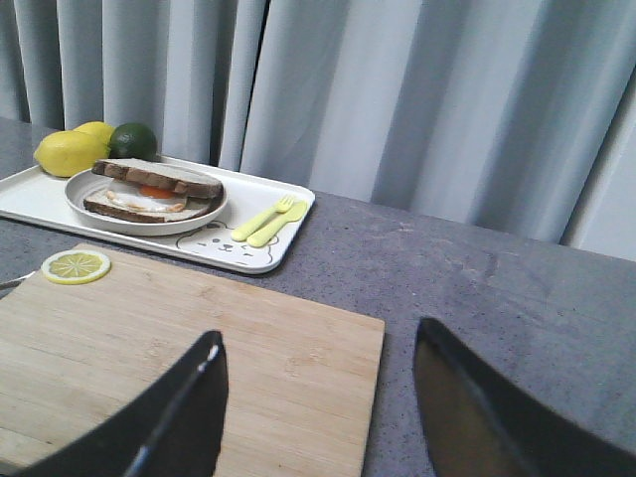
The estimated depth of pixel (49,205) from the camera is 23.8in.
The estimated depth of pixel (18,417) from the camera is 12.6in.
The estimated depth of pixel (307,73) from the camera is 30.2in.
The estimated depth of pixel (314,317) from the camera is 18.2in.
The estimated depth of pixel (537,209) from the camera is 30.5in.
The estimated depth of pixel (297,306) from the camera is 18.6in.
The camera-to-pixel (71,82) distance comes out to 33.1in.
